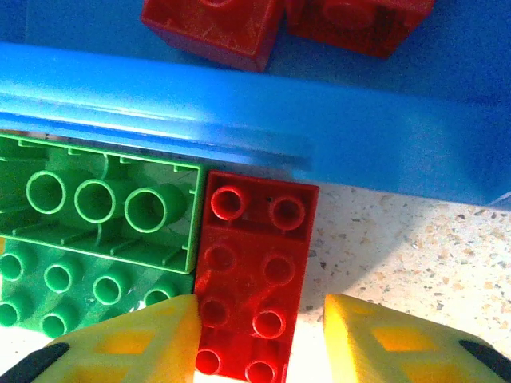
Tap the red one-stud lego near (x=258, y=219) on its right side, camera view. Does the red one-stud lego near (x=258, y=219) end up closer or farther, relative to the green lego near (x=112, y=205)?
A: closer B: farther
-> A: closer
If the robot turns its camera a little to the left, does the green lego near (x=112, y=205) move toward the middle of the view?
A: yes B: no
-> A: yes
